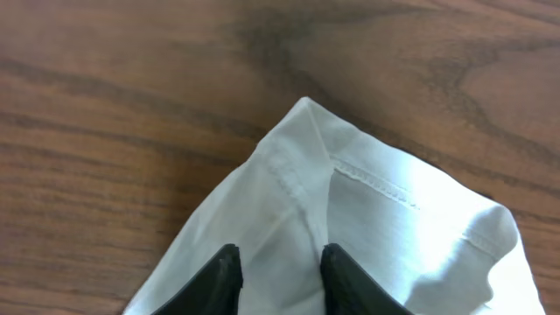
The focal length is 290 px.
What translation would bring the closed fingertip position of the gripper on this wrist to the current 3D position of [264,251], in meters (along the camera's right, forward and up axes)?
(-0.006, 0.015, -0.002)

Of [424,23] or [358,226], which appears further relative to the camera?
[424,23]

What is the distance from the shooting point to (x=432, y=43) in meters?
0.136

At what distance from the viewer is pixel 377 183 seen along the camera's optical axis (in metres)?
0.120

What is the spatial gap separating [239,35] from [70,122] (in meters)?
0.078

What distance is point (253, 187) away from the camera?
0.374 ft

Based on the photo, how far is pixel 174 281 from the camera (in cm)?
10.6

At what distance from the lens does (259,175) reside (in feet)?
0.376

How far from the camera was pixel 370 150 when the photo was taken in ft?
0.398

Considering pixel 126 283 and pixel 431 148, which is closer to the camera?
pixel 126 283

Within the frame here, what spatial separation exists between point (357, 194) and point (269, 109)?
2.03 inches

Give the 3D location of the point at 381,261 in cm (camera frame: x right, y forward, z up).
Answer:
(4.1, 11.6, -4.2)

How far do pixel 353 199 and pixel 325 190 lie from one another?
0.49 inches

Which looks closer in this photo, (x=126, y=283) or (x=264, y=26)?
(x=126, y=283)

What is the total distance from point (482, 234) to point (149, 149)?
14.4 cm

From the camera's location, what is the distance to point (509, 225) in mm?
121

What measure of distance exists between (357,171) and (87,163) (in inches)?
4.28

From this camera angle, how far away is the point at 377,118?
126 mm

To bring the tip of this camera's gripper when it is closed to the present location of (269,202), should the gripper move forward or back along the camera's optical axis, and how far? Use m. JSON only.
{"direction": "forward", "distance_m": 0.018}

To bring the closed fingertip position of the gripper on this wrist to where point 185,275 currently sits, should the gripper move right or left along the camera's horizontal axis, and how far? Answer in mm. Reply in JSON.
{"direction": "left", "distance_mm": 36}

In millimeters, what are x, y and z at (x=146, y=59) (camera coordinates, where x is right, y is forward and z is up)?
(-58, 120, 42)

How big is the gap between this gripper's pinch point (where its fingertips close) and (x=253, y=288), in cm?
2.2

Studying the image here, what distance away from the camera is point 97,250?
4.15 inches

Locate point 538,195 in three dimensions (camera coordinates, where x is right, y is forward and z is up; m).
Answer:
(0.116, 0.127, -0.017)
